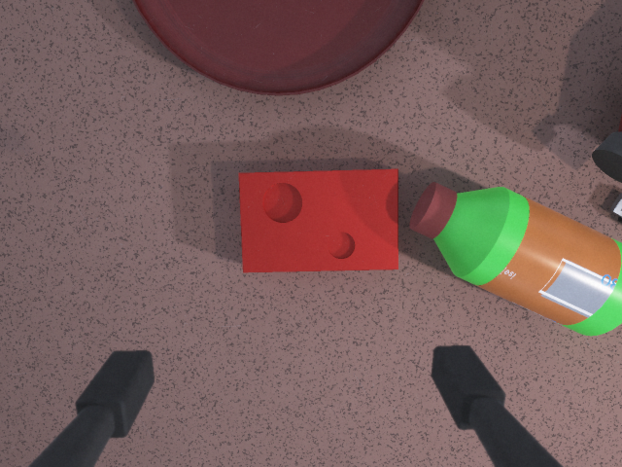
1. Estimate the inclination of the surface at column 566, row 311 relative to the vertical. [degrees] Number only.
45
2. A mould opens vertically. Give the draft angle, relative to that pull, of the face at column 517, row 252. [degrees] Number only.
85
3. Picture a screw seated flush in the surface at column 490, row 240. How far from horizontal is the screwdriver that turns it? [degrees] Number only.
56
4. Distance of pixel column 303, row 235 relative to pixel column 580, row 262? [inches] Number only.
6
